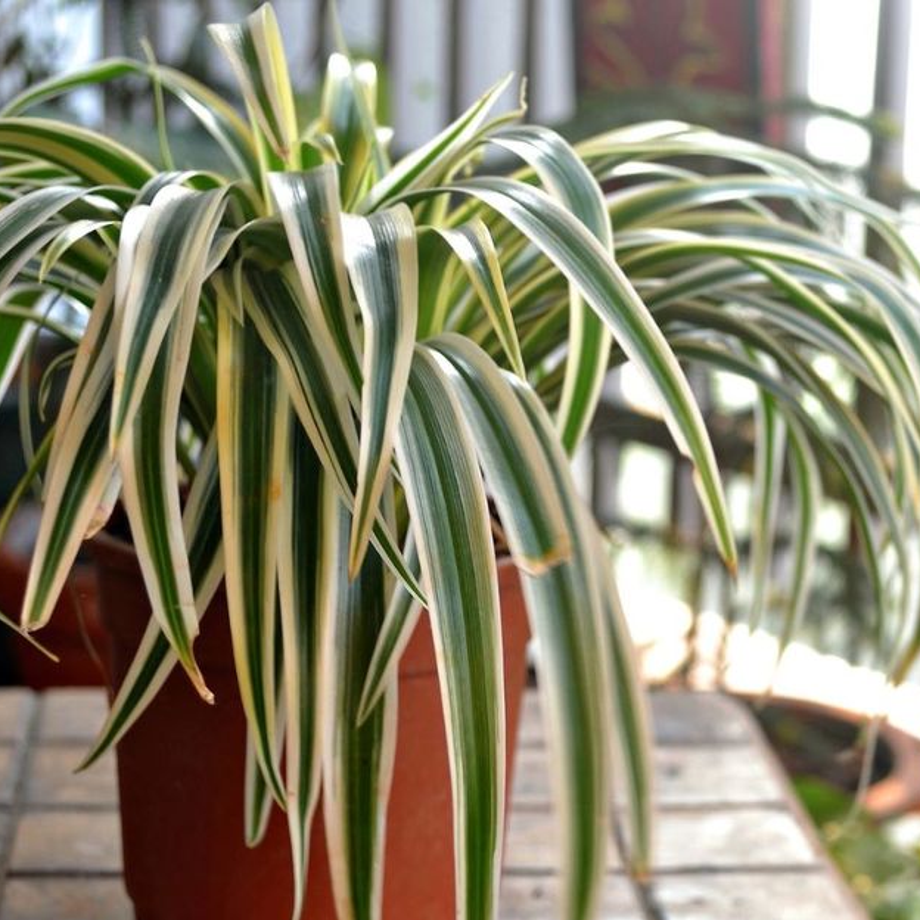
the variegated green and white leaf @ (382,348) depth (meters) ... 0.99
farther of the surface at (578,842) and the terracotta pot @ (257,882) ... terracotta pot @ (257,882)
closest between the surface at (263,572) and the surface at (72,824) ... surface at (263,572)
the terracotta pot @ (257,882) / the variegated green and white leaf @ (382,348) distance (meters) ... 0.27
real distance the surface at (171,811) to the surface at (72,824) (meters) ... 0.15
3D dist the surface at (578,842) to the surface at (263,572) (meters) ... 0.18
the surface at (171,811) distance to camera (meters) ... 1.16
